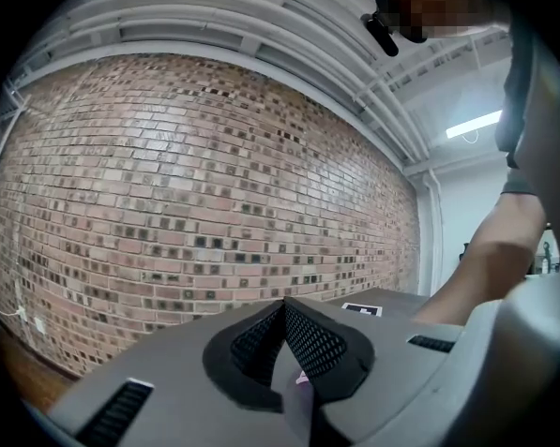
the brick wall located at (173, 174) or the spot at (332, 354) farther away = brick wall located at (173, 174)
depth of the spot at (272, 227) (cm) = 74.7
the spot at (304, 319) z distance from camera (cm) = 7.9
